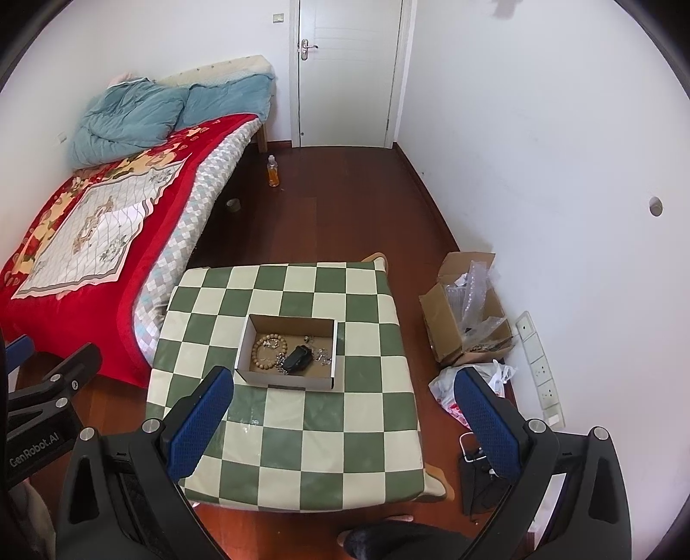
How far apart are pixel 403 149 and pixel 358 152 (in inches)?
15.60

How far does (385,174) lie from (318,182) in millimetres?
530

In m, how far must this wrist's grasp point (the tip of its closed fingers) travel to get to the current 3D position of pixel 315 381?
0.343

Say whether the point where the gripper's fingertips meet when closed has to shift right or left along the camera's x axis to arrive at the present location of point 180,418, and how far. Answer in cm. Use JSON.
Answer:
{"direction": "left", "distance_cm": 5.5}

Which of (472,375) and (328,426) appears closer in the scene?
(472,375)

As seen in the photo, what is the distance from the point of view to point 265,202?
157.4 centimetres

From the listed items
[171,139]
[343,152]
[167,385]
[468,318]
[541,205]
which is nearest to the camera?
[167,385]

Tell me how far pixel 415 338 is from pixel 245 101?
190.4 centimetres

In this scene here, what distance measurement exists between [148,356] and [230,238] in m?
0.943

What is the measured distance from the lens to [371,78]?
1.629 meters

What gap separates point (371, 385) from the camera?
494 mm

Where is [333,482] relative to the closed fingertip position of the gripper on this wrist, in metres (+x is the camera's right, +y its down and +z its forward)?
(-0.017, 0.294, 0.247)

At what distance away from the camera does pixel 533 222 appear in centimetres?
71.2

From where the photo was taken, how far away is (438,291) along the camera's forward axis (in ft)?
3.190

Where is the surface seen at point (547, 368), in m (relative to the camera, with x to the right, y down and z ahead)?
(0.665, 0.246, 0.646)

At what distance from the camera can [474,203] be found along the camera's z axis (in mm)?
1082

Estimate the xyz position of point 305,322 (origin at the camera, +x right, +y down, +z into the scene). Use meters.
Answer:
(-0.073, 0.058, 0.512)

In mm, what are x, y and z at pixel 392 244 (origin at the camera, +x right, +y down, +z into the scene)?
(265, -262, 1396)

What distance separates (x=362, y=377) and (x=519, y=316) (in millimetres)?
686

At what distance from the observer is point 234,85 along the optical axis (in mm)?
1429

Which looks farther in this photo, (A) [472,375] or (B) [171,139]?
(B) [171,139]

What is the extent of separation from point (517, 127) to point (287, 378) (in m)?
1.081

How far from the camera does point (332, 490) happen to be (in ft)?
1.206

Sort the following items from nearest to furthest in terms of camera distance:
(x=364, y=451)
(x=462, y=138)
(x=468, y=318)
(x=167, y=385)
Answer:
(x=364, y=451) → (x=167, y=385) → (x=468, y=318) → (x=462, y=138)

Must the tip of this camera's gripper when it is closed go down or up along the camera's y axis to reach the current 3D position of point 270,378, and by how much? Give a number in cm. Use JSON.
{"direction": "down", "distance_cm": 11.7}

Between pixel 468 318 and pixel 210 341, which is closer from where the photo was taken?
pixel 210 341

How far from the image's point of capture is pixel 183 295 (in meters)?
0.596
